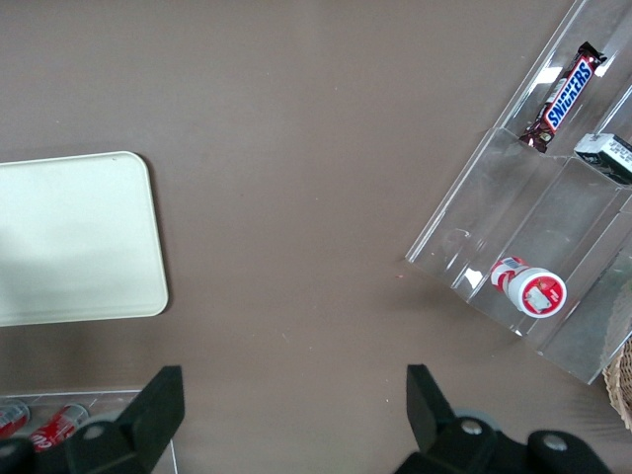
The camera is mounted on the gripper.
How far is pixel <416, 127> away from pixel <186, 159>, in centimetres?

Roughly 34.3 centimetres.

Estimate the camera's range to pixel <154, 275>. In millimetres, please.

Estimated at 622 millimetres.

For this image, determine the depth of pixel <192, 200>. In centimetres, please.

It's roughly 60.1 centimetres from the lens.

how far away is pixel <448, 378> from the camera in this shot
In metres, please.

0.628 metres, roughly.

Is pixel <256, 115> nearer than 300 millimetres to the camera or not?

no

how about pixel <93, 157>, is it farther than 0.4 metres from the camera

yes

